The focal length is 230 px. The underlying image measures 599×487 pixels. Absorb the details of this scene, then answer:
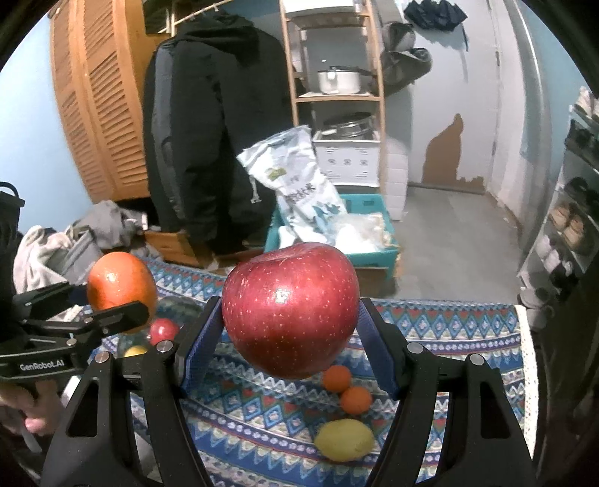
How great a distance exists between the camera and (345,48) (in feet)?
2.272

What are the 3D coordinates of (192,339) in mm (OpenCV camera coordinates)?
(-37, 37, 77)

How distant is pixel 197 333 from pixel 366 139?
0.843m

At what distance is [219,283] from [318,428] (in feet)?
1.208

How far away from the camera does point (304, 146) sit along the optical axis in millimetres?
627

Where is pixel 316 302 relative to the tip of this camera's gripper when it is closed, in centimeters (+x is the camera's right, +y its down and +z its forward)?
(0.9, -1.4, -4.5)

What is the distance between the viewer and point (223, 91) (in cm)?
54.0

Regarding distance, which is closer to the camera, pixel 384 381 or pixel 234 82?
pixel 384 381

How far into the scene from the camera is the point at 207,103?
1.752ft

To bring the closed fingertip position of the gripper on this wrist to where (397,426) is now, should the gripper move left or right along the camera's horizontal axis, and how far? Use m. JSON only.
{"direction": "right", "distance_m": 0.027}

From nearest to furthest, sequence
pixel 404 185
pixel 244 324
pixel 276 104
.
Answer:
pixel 244 324 → pixel 276 104 → pixel 404 185

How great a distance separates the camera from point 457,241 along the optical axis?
0.992 metres

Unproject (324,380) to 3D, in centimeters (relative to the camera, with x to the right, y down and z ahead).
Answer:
(5.3, 20.9, 30.2)

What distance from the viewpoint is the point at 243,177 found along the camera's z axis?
2.249 feet

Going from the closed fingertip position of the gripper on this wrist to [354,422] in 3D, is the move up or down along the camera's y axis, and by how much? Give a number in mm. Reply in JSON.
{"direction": "down", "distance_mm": 205}

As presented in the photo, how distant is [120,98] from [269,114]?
0.596 meters

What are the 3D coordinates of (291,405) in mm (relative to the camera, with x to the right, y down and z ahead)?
(4, 256, 297)

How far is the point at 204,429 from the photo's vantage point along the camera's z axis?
250 mm

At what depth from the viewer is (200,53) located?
1.522ft

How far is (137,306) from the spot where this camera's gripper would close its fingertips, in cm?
10.7

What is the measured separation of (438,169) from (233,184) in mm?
1415

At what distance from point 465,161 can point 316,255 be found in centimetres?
176.4

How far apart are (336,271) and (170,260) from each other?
1.200m

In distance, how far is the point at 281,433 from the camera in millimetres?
260

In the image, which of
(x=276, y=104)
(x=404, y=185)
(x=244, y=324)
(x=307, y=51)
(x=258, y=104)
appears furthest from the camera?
(x=404, y=185)

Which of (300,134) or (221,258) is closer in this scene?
(300,134)
